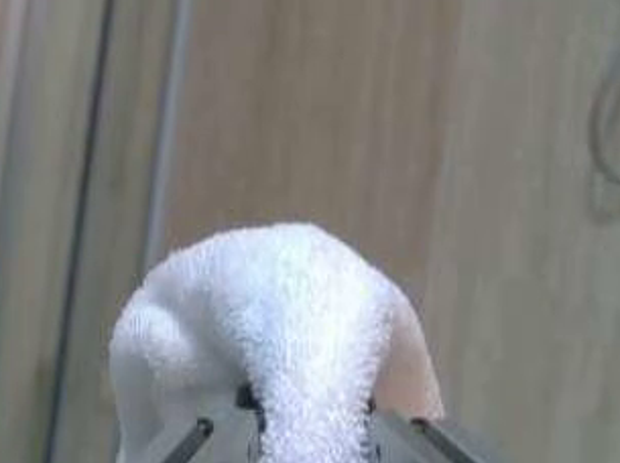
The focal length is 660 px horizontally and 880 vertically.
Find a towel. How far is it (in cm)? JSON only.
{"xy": [277, 309], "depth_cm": 19.5}
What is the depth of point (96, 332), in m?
0.590
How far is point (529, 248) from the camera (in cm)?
112.3
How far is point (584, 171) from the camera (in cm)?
106.4
